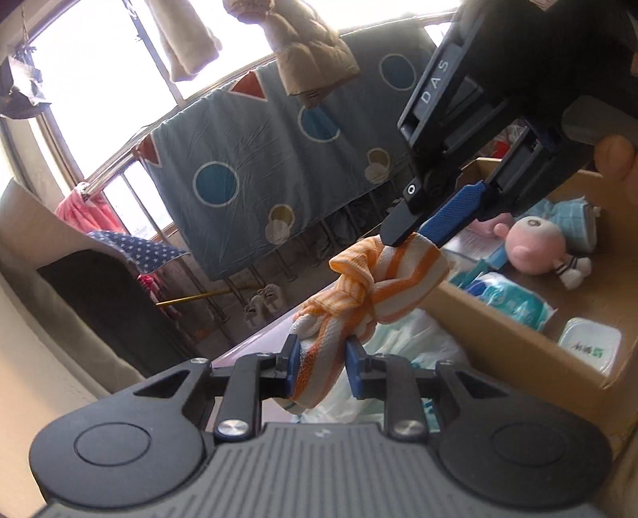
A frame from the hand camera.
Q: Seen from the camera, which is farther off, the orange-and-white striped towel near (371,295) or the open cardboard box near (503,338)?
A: The open cardboard box.
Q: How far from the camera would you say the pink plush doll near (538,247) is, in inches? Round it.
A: ~13 inches.
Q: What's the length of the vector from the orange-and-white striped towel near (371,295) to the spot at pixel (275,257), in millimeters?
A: ~1510 millimeters.
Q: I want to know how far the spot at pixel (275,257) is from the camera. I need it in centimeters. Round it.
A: ~163 centimeters.
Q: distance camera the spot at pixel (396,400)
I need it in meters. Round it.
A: ~0.07 meters.
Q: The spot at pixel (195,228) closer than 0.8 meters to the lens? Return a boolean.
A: False
